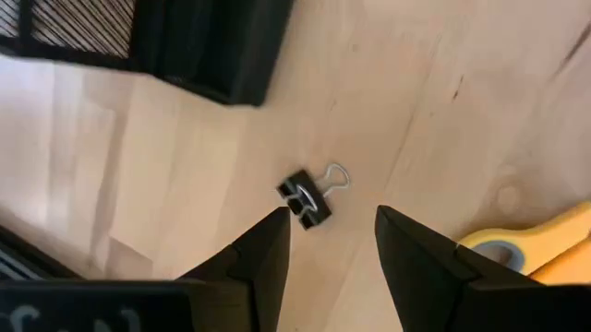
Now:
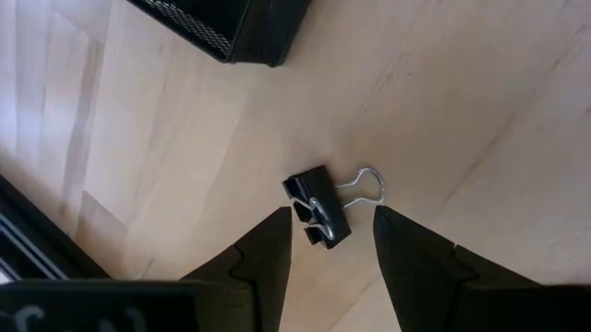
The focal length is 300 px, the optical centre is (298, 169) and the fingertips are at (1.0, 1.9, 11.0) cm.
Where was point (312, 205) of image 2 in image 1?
[299, 197]
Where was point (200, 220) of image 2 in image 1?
[216, 236]
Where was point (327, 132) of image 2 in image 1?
[301, 146]
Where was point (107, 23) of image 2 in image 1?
[129, 101]
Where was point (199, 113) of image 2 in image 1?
[207, 151]
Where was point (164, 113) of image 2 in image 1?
[180, 157]
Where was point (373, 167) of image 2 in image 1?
[337, 163]
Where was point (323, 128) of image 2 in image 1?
[298, 144]
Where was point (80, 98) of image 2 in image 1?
[107, 161]
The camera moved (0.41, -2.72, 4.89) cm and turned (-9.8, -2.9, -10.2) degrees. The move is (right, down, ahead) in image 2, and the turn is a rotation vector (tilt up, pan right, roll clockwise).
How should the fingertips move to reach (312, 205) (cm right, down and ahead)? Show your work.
Match in image 1: (299, 197)
Lens distortion: small
Corrected for the turn = (299, 197) rotated by (9.8, 2.9, 10.2) degrees = (314, 147)
Parallax in y = 147 − 205 = -58 px
Pixels from centre = 147 − 169 = -22 px
Depth = (focal length × move down − pixels from centre × move ahead) ÷ parallax = (300 × (-2.72) − (-22) × 4.89) ÷ (-58) = (-816 − (-107.58)) ÷ (-58) = -708.42 ÷ (-58) = 12.2 cm
Right of the camera = (x − centre x) × depth ÷ focal length = (312 − 298) × 12.2 ÷ 300 = 0.6 cm
Down from the camera = (y − centre y) × depth ÷ focal length = (205 − 169) × 12.2 ÷ 300 = 1.5 cm
From the fingertips = (right, down, depth) − fingertips = (0.6, 1.5, 12.2) − (1.0, 1.9, 11.0) = (-0.4, -0.4, 1.2) cm
Between the fingers? maybe
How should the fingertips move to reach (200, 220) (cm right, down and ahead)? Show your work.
Match in image 1: (216, 236)
Lens distortion: small
Corrected for the turn = (216, 236) rotated by (9.8, 2.9, 10.2) degrees = (228, 170)
Parallax in y = 170 − 220 = -50 px
Pixels from centre = 170 − 169 = 1 px
Depth = (focal length × move down − pixels from centre × move ahead) ÷ parallax = (300 × (-2.72) − 1 × 4.89) ÷ (-50) = (-816 − 4.89) ÷ (-50) = -820.89 ÷ (-50) = 16.4 cm
Right of the camera = (x − centre x) × depth ÷ focal length = (200 − 298) × 16.4 ÷ 300 = -5.4 cm
Down from the camera = (y − centre y) × depth ÷ focal length = (220 − 169) × 16.4 ÷ 300 = 2.8 cm
From the fingertips = (right, down, depth) − fingertips = (-5.4, 2.8, 16.4) − (1.0, 1.9, 11.0) = (-6.4, 0.9, 5.4) cm
Between the fingers? no
